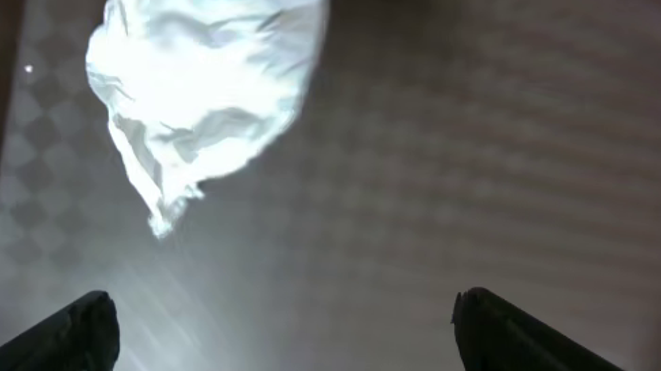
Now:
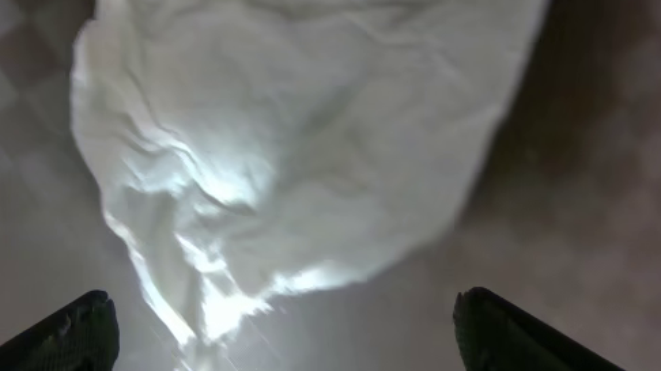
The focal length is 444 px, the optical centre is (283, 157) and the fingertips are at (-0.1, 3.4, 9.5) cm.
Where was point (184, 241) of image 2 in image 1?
[151, 145]
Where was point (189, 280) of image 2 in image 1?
[155, 166]
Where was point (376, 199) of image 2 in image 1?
[253, 119]
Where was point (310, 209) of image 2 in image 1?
[219, 128]
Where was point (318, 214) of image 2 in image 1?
[224, 130]
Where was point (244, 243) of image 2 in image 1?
[186, 145]
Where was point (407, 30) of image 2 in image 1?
[262, 31]
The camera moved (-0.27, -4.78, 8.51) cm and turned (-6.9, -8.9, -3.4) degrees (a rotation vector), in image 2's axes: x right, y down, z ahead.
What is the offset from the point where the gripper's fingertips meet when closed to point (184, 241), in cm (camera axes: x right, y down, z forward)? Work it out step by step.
Match in image 1: (151, 145)
Lens distortion: small
Corrected for the turn = (151, 145) rotated by (6.9, 8.9, 3.4) degrees = (225, 87)
Disparity in y = 87 - 241 = -154 px
Pixels from centre = 87 - 157 = -70 px
Depth = (focal length * move down - pixels from centre * move ahead) / disparity = (444 * (-4.78) - (-70) * 8.51) / (-154) = (-2122.32 - (-595.7)) / (-154) = -1526.62 / (-154) = 9.9 cm
Right of the camera = (x - centre x) * depth / focal length = (184 - 283) * 9.9 / 444 = -2.2 cm
Down from the camera = (y - centre y) * depth / focal length = (241 - 157) * 9.9 / 444 = 1.9 cm
Offset = (right, down, depth) - fingertips = (-2.2, 1.9, 9.9) - (-0.1, 3.4, 9.5) = (-2.1, -1.5, 0.4) cm
Between the fingers? maybe
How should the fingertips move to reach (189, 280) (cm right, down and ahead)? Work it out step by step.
Match in image 1: (155, 166)
Lens distortion: small
Corrected for the turn = (155, 166) rotated by (6.9, 8.9, 3.4) degrees = (228, 107)
Disparity in y = 107 - 280 = -173 px
Pixels from centre = 107 - 157 = -50 px
Depth = (focal length * move down - pixels from centre * move ahead) / disparity = (444 * (-4.78) - (-50) * 8.51) / (-173) = (-2122.32 - (-425.5)) / (-173) = -1696.82 / (-173) = 9.8 cm
Right of the camera = (x - centre x) * depth / focal length = (189 - 283) * 9.8 / 444 = -2.1 cm
Down from the camera = (y - centre y) * depth / focal length = (280 - 157) * 9.8 / 444 = 2.7 cm
Offset = (right, down, depth) - fingertips = (-2.1, 2.7, 9.8) - (-0.1, 3.4, 9.5) = (-2.0, -0.7, 0.3) cm
Between the fingers? yes
